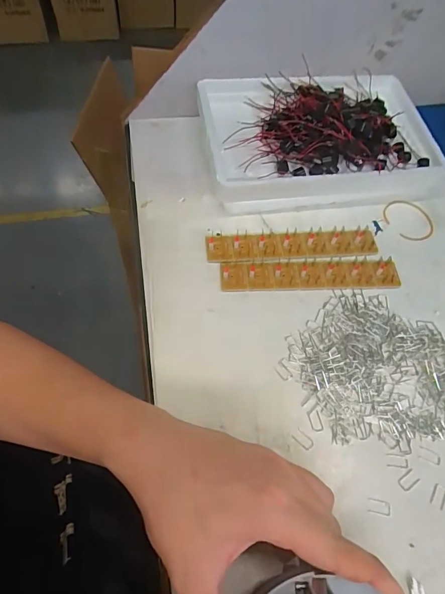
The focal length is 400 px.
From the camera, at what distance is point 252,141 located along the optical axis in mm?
408

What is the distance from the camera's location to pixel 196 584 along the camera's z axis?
206 millimetres

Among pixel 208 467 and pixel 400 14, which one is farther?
pixel 400 14

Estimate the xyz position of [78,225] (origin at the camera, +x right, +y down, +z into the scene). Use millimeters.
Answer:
(-468, -233, 1283)

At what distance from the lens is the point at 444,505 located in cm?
27.7

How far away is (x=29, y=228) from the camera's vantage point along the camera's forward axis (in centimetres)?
131.1

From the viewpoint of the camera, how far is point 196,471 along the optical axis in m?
0.22

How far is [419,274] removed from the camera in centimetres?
37.9

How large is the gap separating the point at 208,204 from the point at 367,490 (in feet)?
0.96

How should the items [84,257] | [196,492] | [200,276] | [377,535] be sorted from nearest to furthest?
[196,492]
[377,535]
[200,276]
[84,257]

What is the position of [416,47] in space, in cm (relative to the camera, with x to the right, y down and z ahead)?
(23.4, -30.1, 47.7)

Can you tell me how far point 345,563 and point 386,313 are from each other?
0.21 m

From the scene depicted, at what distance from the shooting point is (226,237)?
0.38 m

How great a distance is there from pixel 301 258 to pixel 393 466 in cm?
19.1

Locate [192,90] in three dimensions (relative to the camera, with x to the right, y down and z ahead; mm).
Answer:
(-33, -232, 443)

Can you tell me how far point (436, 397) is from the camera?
1.037 ft

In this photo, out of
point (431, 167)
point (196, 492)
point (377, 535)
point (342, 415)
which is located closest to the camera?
point (196, 492)

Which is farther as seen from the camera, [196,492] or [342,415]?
[342,415]

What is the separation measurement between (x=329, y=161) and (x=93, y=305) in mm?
985

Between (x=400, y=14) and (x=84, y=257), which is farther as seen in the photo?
(x=84, y=257)

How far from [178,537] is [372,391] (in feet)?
0.61

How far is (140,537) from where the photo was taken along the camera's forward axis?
418 millimetres

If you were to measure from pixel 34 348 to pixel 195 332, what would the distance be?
0.13m
